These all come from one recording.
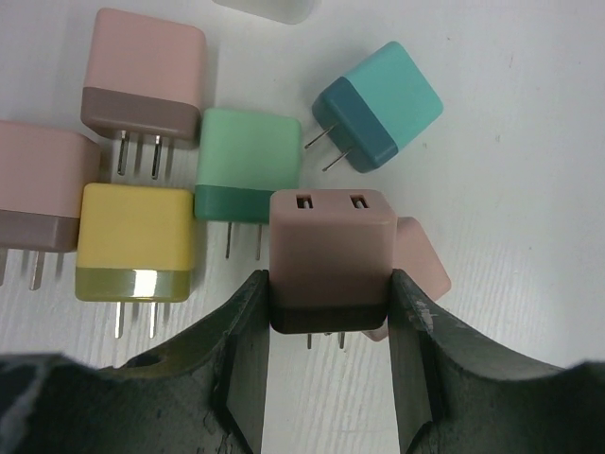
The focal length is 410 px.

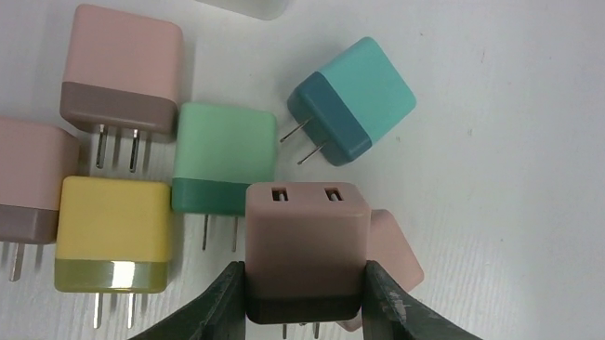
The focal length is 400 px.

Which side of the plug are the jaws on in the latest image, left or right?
right

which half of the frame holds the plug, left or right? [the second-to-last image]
left

